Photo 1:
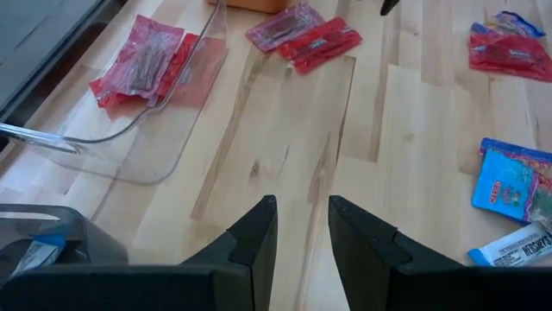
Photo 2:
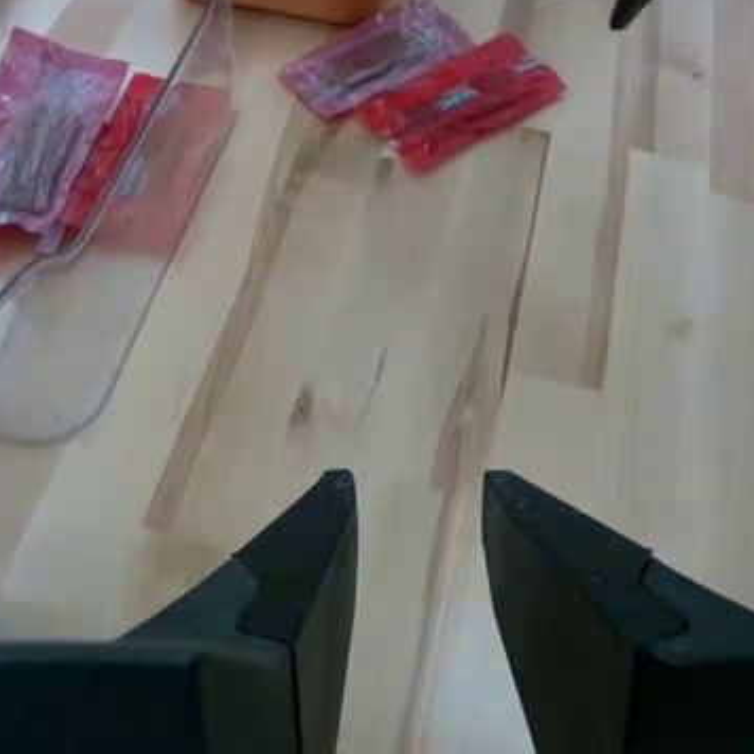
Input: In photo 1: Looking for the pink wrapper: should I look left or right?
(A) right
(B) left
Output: (B)
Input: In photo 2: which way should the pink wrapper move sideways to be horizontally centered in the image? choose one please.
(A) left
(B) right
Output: (B)
